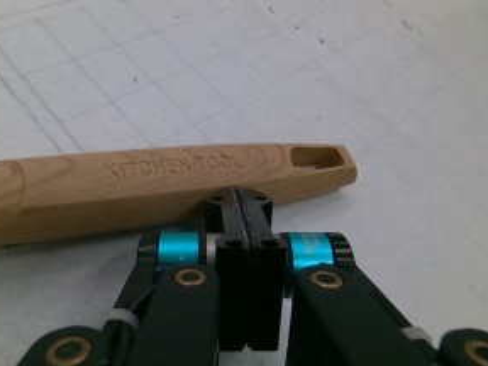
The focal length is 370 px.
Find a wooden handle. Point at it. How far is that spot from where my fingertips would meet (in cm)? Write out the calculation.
Where the fingertips would meet: at (231, 227), depth ≈ 11.4 cm
Wooden handle: at (43, 199), depth ≈ 8.8 cm
Forward = object depth - fingertip depth = 8.8 - 11.4 = -2.6 cm
Right of the fingertips ≈ -4.7 cm
Down from the fingertips ≈ -0.8 cm
Distance = √(forward² + right² + down²) = √((-2.6)² + (-4.7)² + (-0.8)²) = 5.4 cm
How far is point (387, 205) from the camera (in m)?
0.14
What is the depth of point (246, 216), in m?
0.08
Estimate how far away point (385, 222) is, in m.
0.14
